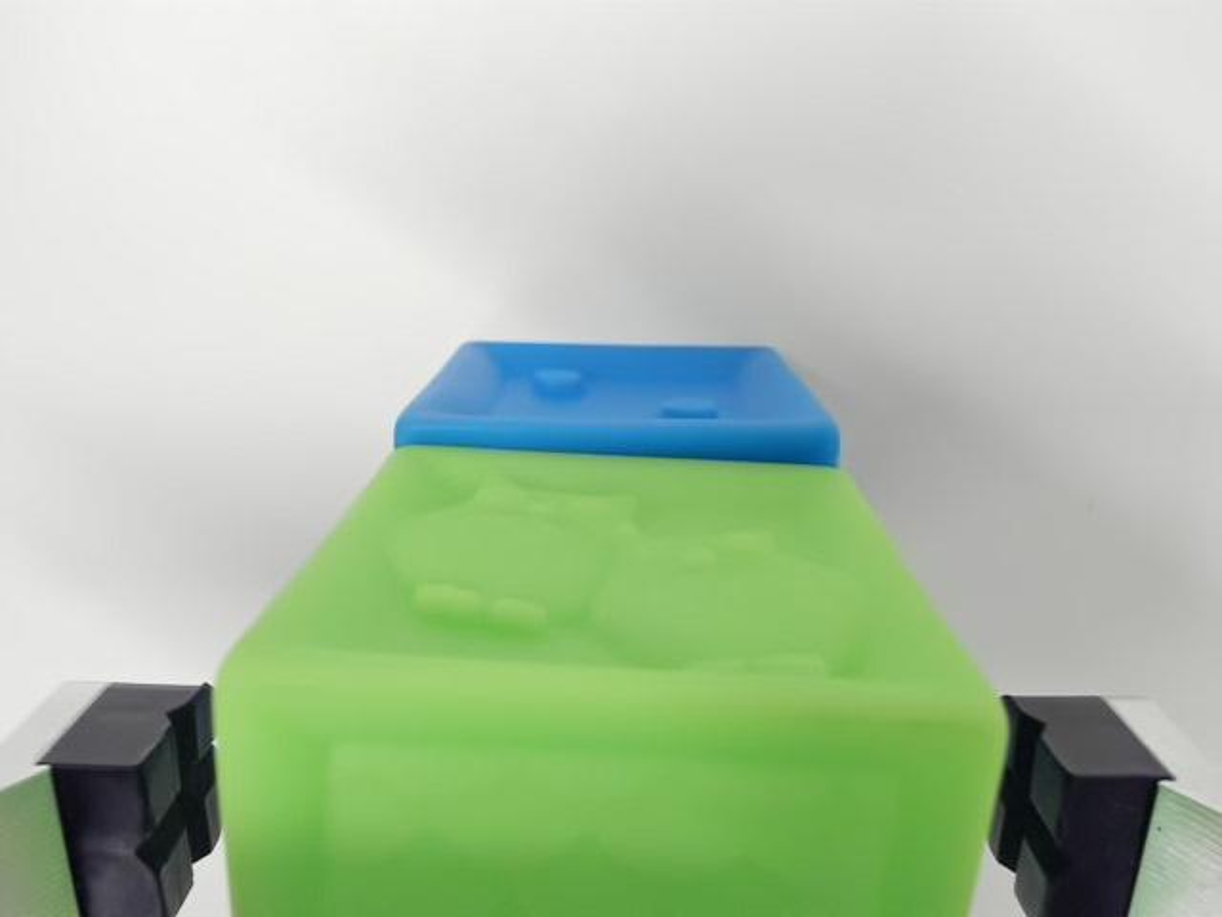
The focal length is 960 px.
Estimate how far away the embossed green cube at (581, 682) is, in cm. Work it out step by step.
Real size ≈ 5.4 cm
Opposite edges: (220, 682), (984, 682)
Size in pixels = 984 - 220 = 764 px
Depth = focal length * real size / size in pixels = 960 * 5.4 / 764 = 6.8 cm
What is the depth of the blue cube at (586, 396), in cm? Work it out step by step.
Real size ≈ 5.2 cm
Opposite edges: (424, 389), (821, 407)
Size in pixels = sqrt((821 - 424)^2 + (407 - 389)^2) = 397 px
Depth = focal length * real size / size in pixels = 960 * 5.2 / 397 = 12.6 cm
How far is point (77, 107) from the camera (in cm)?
15.5
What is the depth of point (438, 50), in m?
0.152
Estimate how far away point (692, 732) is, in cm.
6.9
